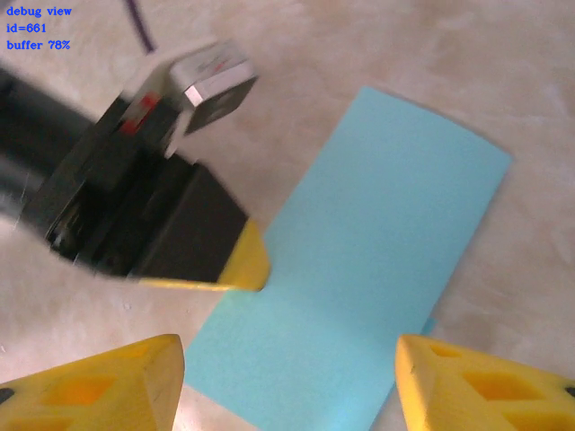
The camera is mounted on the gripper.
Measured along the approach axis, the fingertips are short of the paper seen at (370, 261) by 11.1 centimetres.
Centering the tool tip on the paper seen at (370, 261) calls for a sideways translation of 4.9 centimetres to the right.
